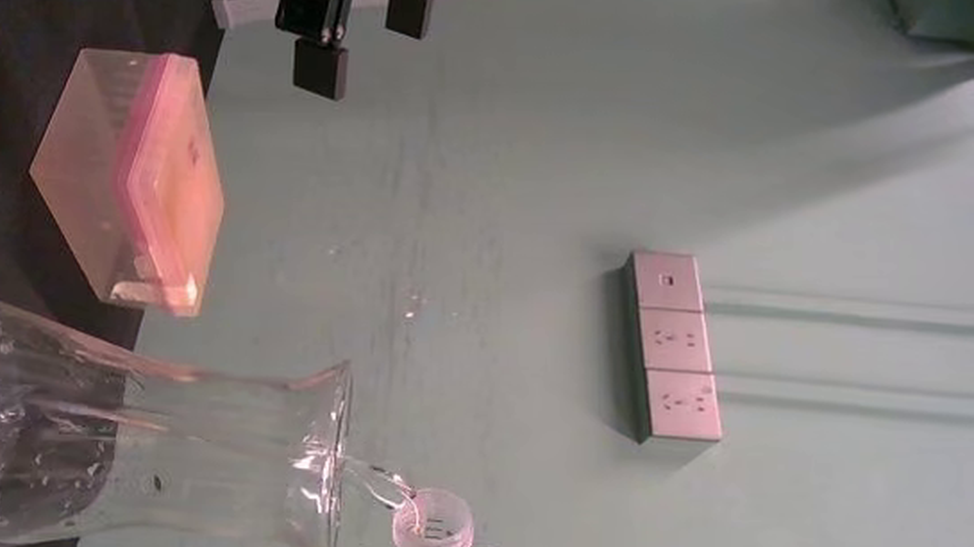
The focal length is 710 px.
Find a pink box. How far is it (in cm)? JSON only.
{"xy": [125, 176], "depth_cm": 29.7}
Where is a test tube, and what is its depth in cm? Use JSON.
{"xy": [431, 531], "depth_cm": 15.2}
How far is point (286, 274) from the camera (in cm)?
89.7
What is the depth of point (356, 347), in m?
0.86
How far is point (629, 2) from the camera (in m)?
1.20
